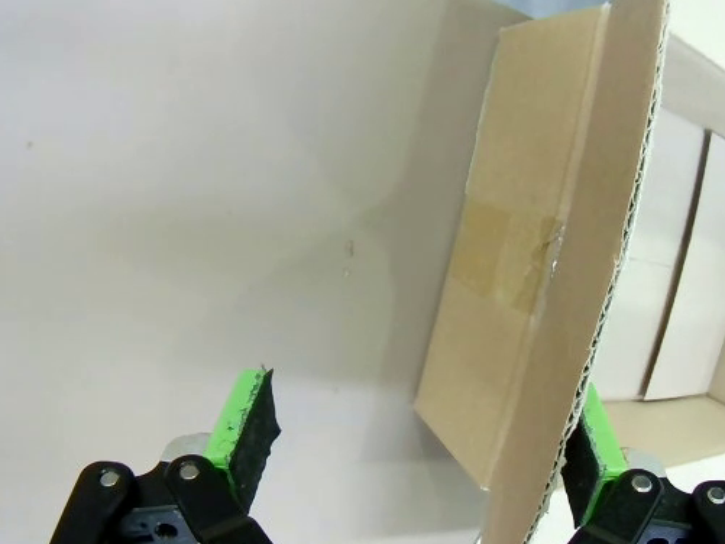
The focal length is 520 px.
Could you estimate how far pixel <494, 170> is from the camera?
29 cm
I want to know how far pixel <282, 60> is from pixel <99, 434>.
25 cm
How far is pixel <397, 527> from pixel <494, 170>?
28 cm
